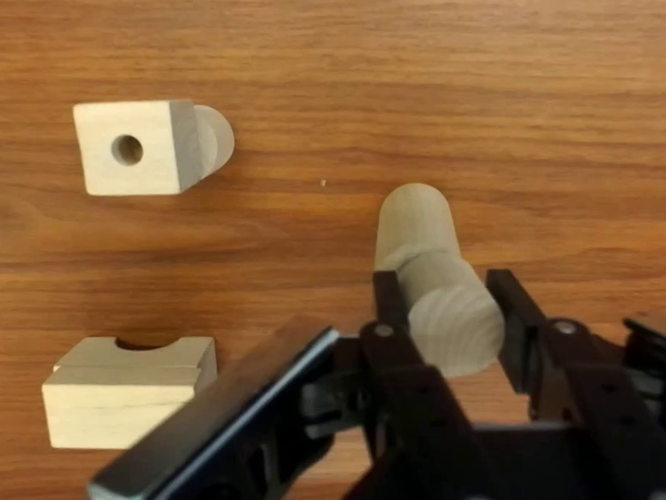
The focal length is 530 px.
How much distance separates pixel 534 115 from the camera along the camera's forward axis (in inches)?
8.72

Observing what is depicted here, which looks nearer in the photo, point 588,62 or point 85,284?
point 588,62

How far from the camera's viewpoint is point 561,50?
213mm

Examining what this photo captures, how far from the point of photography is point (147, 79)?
22.8 cm

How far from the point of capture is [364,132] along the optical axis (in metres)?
0.228

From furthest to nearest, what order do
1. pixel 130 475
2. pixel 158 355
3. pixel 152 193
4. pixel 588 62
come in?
pixel 158 355 → pixel 588 62 → pixel 152 193 → pixel 130 475

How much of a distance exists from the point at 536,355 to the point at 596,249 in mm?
131

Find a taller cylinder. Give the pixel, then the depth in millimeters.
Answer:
(411, 222), 195 millimeters

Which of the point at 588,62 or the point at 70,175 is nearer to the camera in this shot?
the point at 588,62

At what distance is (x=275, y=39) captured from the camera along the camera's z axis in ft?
0.721

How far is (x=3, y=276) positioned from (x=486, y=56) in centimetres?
24.1

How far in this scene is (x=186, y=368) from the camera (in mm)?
230

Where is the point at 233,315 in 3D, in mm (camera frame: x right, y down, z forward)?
(-48, 32, 257)

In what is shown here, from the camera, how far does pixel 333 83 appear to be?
22.3 cm

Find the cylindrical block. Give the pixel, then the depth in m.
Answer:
[457,330], 0.150 m

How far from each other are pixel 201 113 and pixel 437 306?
0.123 m

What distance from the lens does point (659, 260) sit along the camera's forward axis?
0.774 feet

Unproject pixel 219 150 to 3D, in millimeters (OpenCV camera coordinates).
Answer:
(-45, -40, 216)

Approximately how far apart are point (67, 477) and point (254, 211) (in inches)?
7.11
